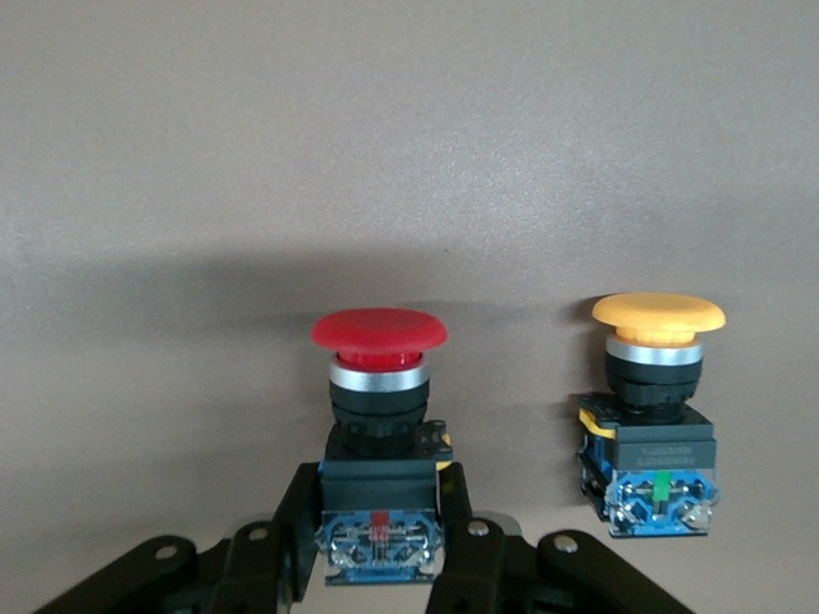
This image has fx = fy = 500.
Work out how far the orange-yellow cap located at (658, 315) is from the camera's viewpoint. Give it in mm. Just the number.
150
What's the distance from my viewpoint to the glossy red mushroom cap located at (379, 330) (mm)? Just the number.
134
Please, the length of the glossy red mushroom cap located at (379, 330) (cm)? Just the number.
3.6
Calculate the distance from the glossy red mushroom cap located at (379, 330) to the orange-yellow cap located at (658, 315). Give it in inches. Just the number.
3.4
